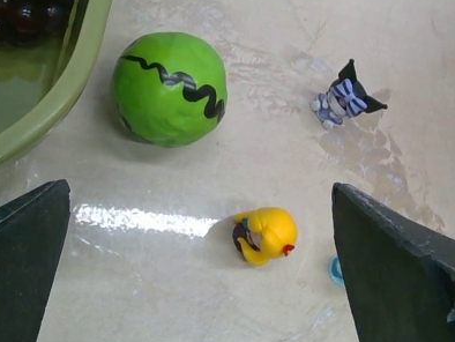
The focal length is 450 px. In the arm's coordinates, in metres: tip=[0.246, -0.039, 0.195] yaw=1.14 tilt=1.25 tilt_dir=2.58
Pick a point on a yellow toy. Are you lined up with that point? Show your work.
Yellow toy: at (266, 231)
Going straight down, the gripper lands at: (106, 246)
Gap right in the image: about 0.096 m
Gap up in the image: about 0.008 m
Image right, in the arm's axes = (cos(yaw), sin(yaw)) = (cos(1.14), sin(1.14)) = (0.418, 0.909)
Image up, in the arm's axes = (-sin(yaw), cos(yaw)) = (-0.909, 0.418)
Move = gap right * image right + gap up * image up = 0.096 * (0.418, 0.909) + 0.008 * (-0.909, 0.418) = (0.033, 0.091) m
Goal = tip + move = (0.246, -0.039) + (0.033, 0.091) = (0.279, 0.052) m
Distance to move = sqrt(0.033^2 + 0.091^2) = 0.097 m
Lined up (within 0.02 m)? 0.097 >= 0.02, so no
